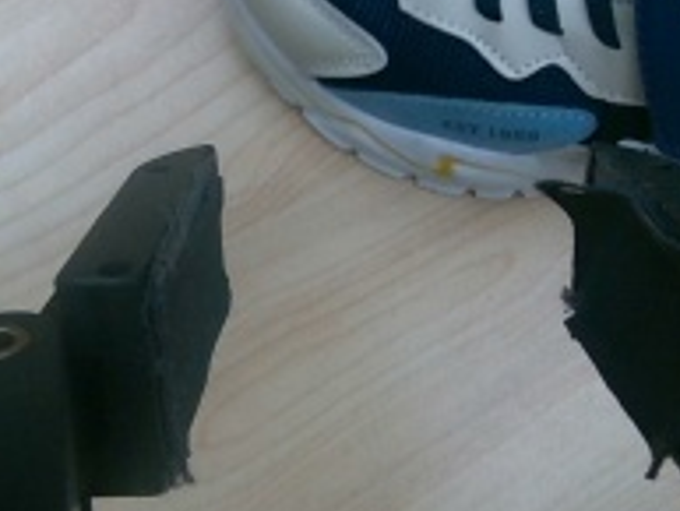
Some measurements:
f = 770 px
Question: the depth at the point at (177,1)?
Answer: The point at (177,1) sits about 0.229 meters away.

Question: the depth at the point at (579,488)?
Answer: The point at (579,488) sits about 0.224 meters away.

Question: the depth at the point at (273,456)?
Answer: The point at (273,456) sits about 0.218 meters away.

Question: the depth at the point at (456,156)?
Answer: The point at (456,156) sits about 0.208 meters away.

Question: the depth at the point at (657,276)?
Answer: The point at (657,276) sits about 0.090 meters away.

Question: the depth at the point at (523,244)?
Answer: The point at (523,244) sits about 0.230 meters away.

